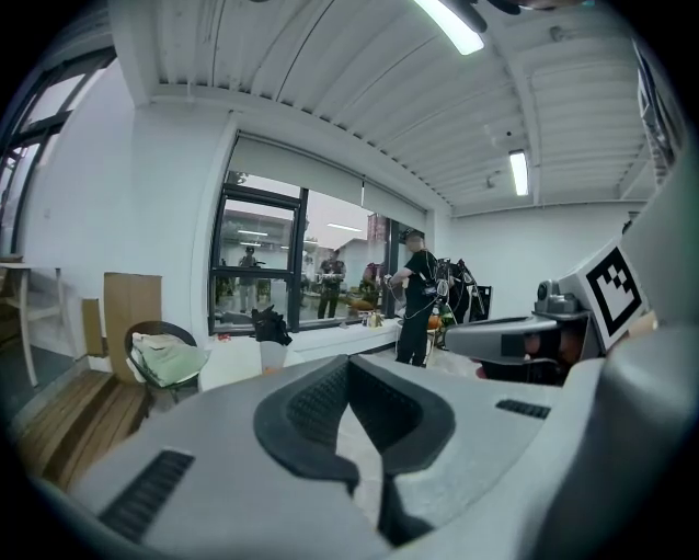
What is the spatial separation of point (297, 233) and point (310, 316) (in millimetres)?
1032

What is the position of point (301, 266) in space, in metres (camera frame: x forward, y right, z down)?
(1.865, -0.551, -0.152)

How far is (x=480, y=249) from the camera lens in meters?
3.164

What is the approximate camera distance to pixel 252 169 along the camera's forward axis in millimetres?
1405

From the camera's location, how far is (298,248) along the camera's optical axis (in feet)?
6.014

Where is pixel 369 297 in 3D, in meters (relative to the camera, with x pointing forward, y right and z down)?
(2.654, 0.328, 0.285)

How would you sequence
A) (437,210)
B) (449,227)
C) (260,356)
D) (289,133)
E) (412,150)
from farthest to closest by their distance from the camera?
(449,227) → (437,210) → (412,150) → (289,133) → (260,356)

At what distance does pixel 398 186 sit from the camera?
97.97 inches

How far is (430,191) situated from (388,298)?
7.624 feet

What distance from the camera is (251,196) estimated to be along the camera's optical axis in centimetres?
147.3

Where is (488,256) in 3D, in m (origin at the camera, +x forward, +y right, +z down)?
(3.043, 3.079, -0.499)

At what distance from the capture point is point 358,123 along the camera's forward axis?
156.4 centimetres

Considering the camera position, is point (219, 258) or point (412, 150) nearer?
point (219, 258)

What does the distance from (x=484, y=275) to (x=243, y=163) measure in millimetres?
4607

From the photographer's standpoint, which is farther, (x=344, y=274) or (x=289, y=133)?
(x=344, y=274)

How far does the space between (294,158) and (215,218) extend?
3.716 feet

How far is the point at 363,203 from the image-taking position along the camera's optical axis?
89.69 inches

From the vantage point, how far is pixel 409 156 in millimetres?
2088

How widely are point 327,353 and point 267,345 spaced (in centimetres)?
72.0

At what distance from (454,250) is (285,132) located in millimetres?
4035

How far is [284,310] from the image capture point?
6.188 feet

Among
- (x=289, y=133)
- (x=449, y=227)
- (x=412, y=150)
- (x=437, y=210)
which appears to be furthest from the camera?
(x=449, y=227)

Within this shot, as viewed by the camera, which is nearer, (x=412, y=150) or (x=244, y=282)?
(x=244, y=282)
